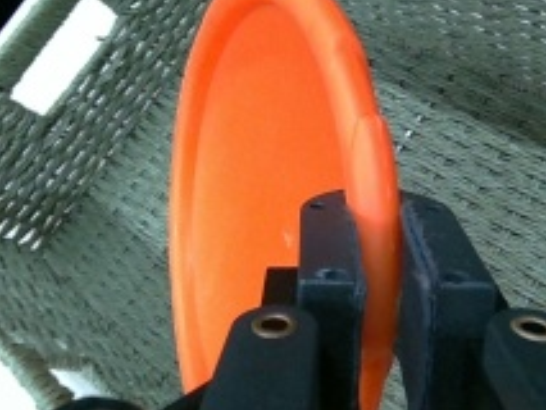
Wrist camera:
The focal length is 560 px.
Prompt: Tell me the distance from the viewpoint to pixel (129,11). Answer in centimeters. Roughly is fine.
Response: 36 centimeters

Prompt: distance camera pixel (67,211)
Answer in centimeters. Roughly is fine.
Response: 41 centimeters

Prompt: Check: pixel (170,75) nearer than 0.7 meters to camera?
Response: Yep

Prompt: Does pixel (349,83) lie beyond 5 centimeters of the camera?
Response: Yep

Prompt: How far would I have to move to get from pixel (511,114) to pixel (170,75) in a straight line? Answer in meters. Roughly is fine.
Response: 0.24 meters

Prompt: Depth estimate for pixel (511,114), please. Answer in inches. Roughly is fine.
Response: 12 inches

